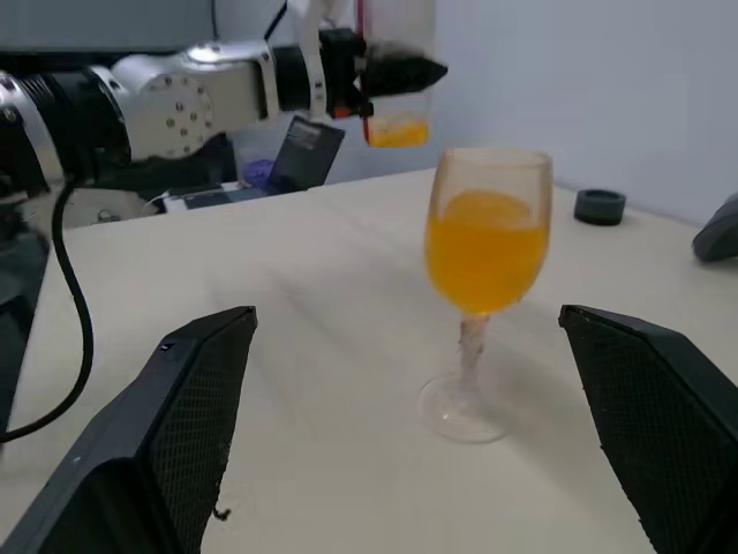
Estimate depth: the point at (80, 147). Reply in plain English.
I'd say 0.269 m.
How far from the camera would you say the point at (398, 287) is? Reply in plain English.
The camera is 0.456 m from the point at (398, 287).
Estimate, in the real 3D scene, the distance from the point at (518, 506) to the point at (398, 287). Reply in plain English.
It comes to 0.247 m.
Compute the norm of the vector from the point at (379, 461) to the point at (80, 147). Reply in plain English.
It's about 0.257 m.
